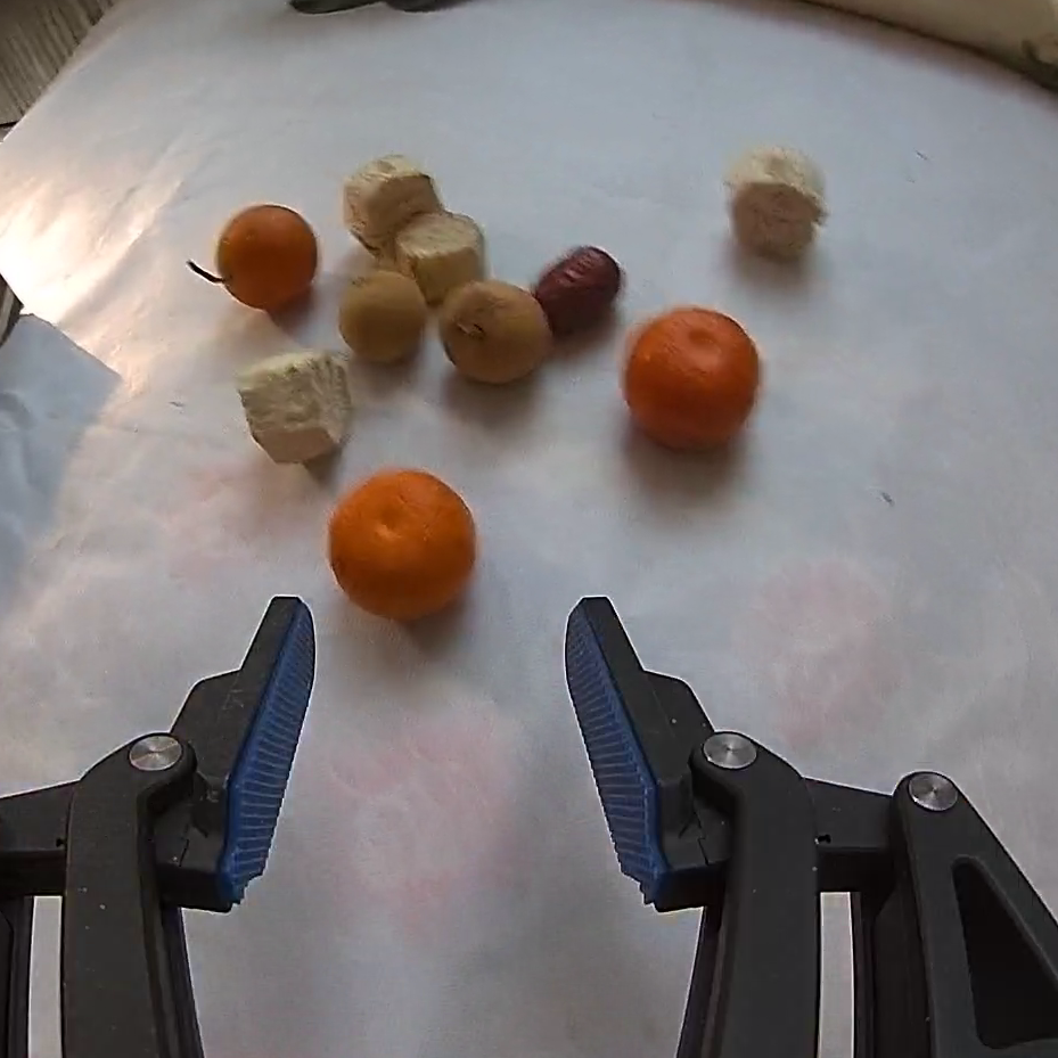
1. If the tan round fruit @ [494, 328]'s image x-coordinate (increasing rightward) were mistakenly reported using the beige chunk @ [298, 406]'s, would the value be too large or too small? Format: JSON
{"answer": "too small"}
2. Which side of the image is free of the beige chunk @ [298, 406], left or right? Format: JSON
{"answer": "right"}
